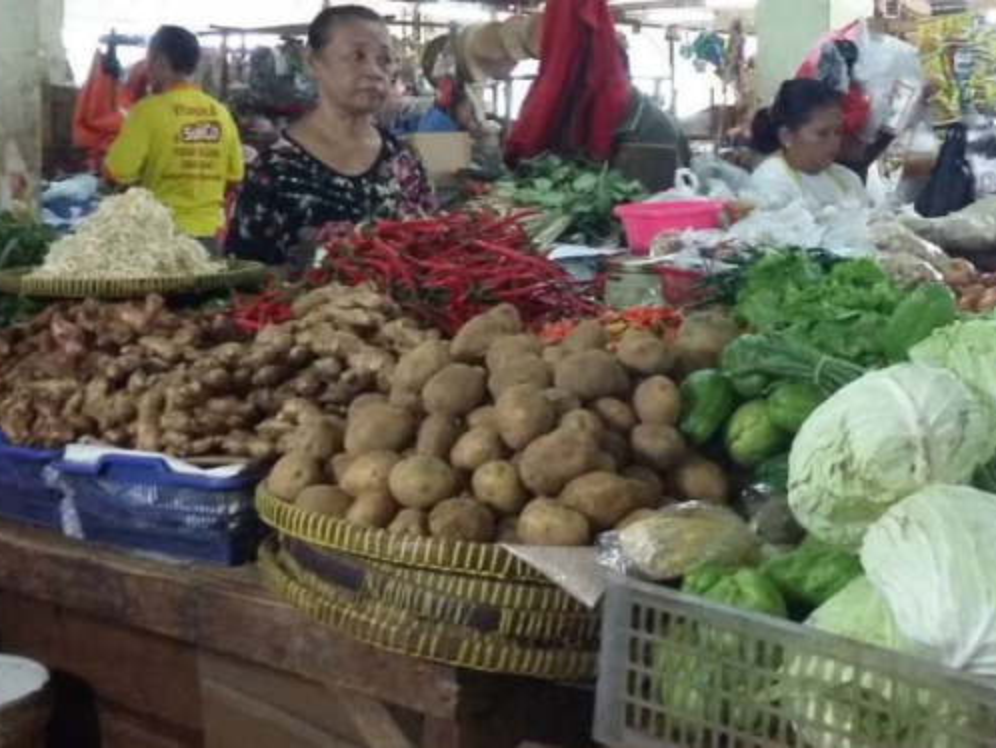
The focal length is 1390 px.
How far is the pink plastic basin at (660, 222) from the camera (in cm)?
489.5
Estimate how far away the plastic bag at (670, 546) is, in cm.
199.7
